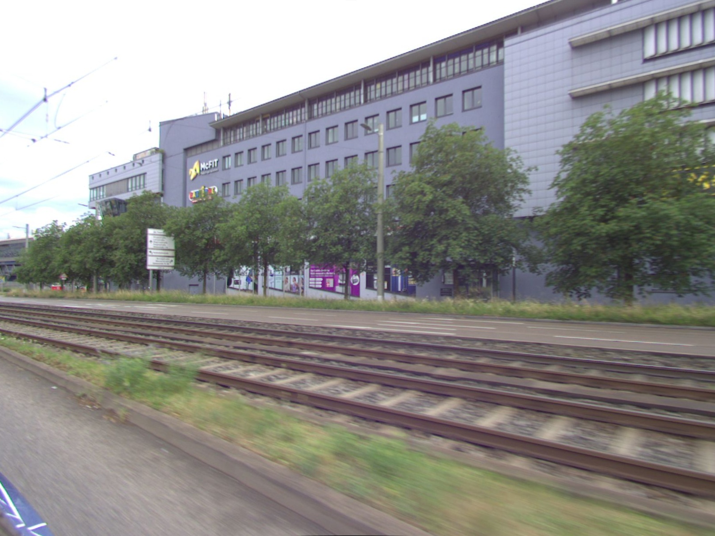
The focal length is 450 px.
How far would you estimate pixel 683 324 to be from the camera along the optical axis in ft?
52.4

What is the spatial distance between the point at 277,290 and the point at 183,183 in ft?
81.5

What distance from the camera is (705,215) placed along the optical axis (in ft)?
55.9

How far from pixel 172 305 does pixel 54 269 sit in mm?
27680

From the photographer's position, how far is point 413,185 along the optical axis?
2482 cm

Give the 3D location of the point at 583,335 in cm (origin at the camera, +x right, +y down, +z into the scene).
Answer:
(659, 191, 1307)

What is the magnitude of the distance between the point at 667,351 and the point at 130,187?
7819cm

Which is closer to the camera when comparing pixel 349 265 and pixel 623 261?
pixel 623 261

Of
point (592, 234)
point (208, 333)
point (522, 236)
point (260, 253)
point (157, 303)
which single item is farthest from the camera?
point (157, 303)

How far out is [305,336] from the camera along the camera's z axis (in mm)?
12140

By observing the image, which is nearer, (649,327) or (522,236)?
(649,327)

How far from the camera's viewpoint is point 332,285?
4709 cm

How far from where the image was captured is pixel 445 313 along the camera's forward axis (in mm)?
21680

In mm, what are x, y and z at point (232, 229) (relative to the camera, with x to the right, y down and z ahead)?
(-9930, -2947, 35345)

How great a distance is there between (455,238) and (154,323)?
1453 centimetres

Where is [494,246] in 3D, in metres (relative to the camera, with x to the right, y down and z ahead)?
(7.14, -1.09, 23.30)

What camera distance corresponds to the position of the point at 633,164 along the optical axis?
61.1ft

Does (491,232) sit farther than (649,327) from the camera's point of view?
Yes

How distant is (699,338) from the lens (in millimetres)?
12546

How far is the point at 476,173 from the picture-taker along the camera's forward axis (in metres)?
23.5

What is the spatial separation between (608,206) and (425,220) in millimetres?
8529

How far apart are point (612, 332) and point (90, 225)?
53.8 metres

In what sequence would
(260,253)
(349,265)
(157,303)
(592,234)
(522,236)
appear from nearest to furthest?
(592,234)
(522,236)
(349,265)
(260,253)
(157,303)
